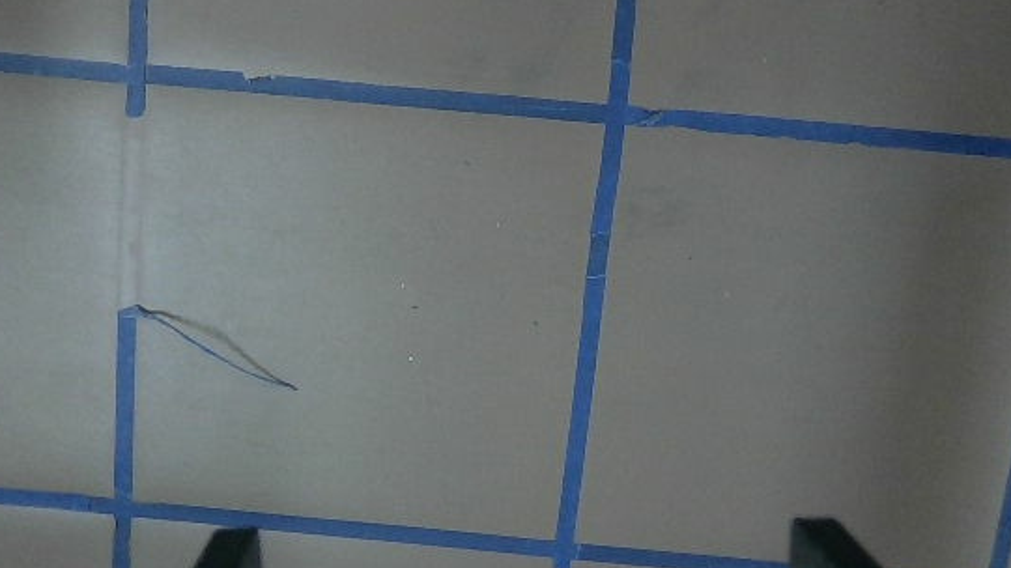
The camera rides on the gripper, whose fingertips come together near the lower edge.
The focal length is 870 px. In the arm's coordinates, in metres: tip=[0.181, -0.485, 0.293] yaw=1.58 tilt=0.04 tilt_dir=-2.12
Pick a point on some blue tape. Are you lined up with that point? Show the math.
Blue tape: at (1006, 533)
Spot straight below the gripper: (499, 288)
Offset right in the image ≈ 0.275 m
Offset up in the image ≈ -0.142 m
Image right, in the arm's axes = (cos(yaw), sin(yaw)) = (cos(1.58), sin(1.58)) = (-0.009, 1.000)
Image up, in the arm's axes = (-sin(yaw), cos(yaw)) = (-1.000, -0.009)
Move = offset right × image right + offset up × image up = 0.275 × (-0.009, 1.000) + (-0.142) × (-1.000, -0.009) = (0.140, 0.276) m
Goal = tip + move = (0.181, -0.485) + (0.140, 0.276) = (0.321, -0.209) m
Length of the move = √(0.140² + 0.276²) = 0.309 m
Lined up (within 0.02 m)? 0.309 ≥ 0.02, so no
